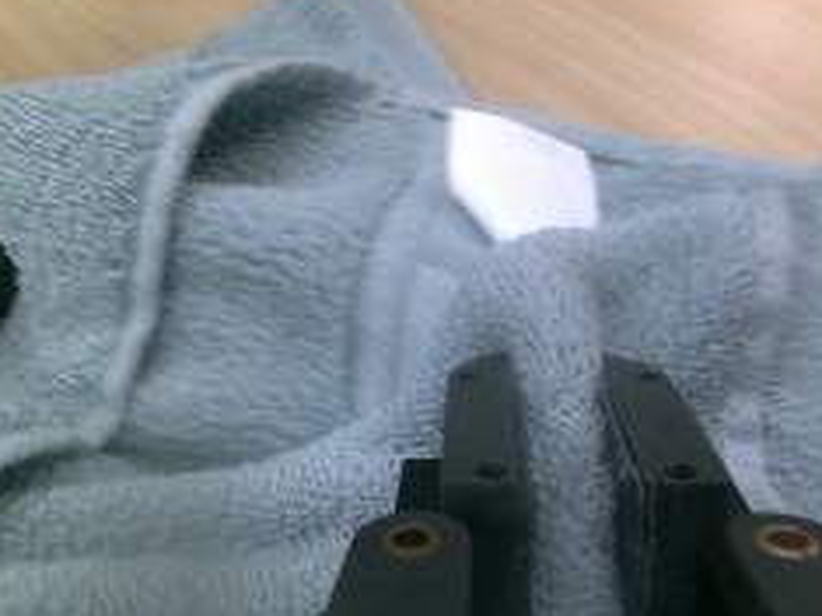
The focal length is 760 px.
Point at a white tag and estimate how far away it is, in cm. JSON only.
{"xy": [519, 173], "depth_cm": 16.6}
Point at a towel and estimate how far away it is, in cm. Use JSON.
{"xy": [75, 484], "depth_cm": 12.3}
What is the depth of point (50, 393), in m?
0.131
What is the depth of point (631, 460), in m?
0.083
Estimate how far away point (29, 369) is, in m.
0.132
